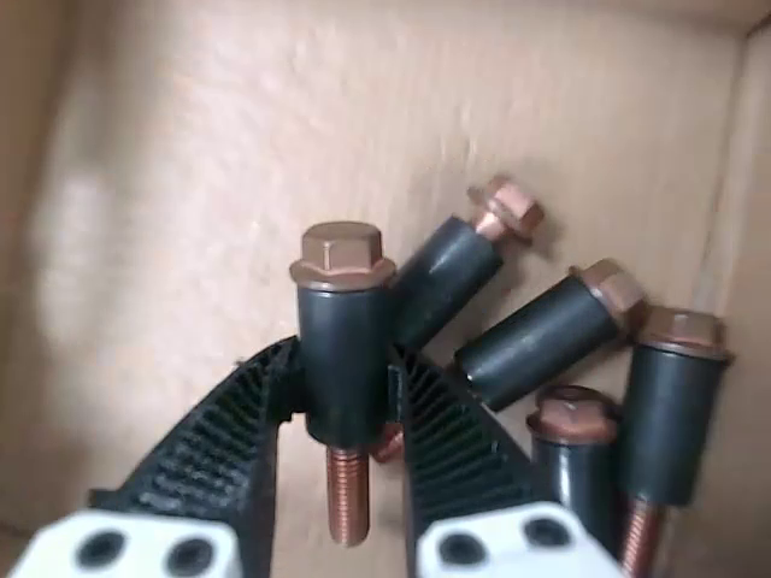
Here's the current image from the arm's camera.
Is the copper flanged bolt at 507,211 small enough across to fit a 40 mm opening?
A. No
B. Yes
B. Yes
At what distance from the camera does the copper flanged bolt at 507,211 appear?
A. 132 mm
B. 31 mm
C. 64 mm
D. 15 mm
A. 132 mm
